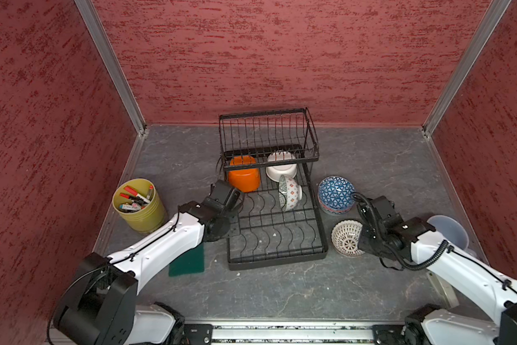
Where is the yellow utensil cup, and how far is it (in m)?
(137, 200), 0.902 m
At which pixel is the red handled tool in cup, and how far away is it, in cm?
(136, 201), 90.6 cm
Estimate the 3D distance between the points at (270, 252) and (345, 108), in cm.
63.2
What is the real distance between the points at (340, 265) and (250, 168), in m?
0.393
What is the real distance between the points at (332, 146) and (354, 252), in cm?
43.6
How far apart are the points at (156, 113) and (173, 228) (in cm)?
79.8
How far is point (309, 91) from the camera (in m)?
1.134
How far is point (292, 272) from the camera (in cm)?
86.7
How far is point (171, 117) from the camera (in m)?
1.247
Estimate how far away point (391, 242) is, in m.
0.615
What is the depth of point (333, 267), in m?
0.880
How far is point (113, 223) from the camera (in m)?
0.980
